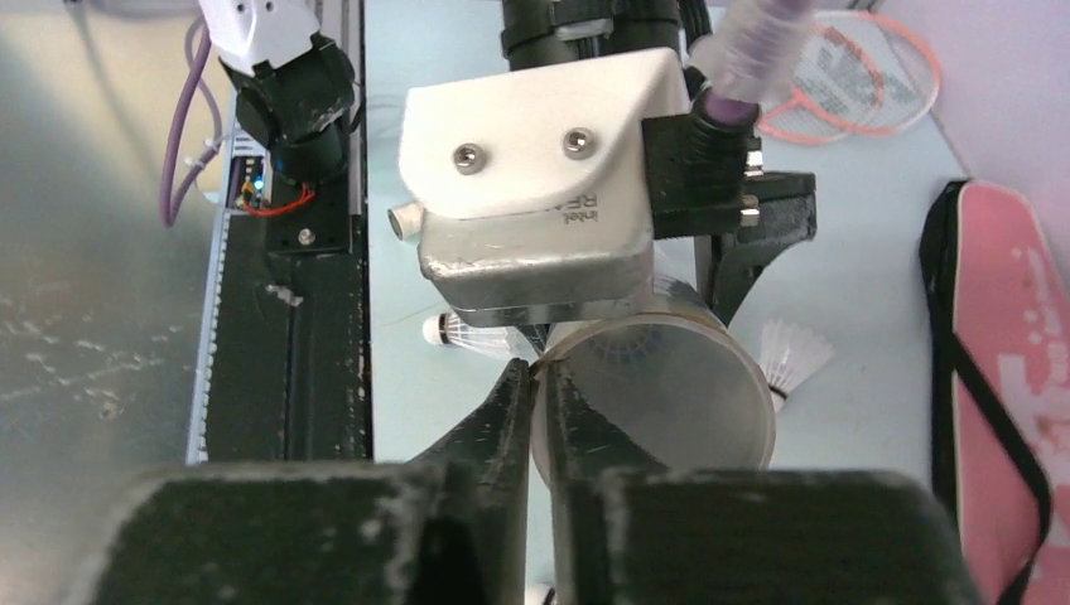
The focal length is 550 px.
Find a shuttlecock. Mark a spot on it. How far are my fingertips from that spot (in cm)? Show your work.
Where the fingertips would meet: at (536, 368), depth ≈ 14.9 cm
Shuttlecock: at (796, 352), depth ≈ 47.6 cm
Forward = object depth − fingertip depth = 47.6 − 14.9 = 32.7 cm
Right of the fingertips ≈ 22.7 cm
Down from the fingertips ≈ 2.5 cm
Total distance = √(forward² + right² + down²) = √(32.7² + 22.7² + 2.5²) = 39.9 cm
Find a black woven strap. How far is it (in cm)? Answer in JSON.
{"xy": [941, 221], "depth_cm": 59.8}
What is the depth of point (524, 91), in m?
0.100
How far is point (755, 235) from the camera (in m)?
0.142
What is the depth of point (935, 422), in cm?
49.7
